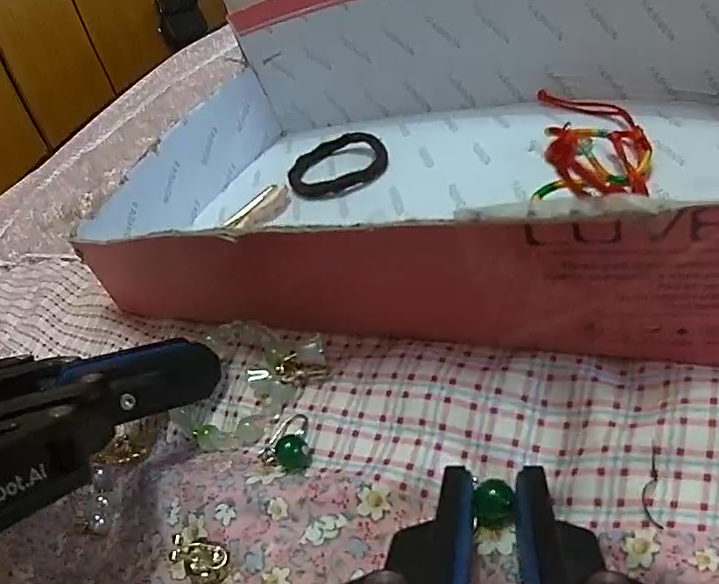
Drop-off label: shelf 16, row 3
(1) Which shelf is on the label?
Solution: The label says shelf 16.
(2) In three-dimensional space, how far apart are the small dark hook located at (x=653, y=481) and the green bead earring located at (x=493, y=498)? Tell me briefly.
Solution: ~1.4 inches
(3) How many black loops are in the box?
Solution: There is one black loop in the box.
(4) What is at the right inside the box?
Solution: It is a tangled red cord with green and yellow parts.
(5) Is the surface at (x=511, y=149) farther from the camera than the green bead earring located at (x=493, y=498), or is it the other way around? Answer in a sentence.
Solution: My answer is the surface at (x=511, y=149).
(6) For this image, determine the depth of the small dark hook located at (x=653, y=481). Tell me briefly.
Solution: Estimated at 3.9 inches.
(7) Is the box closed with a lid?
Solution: No, it is open.
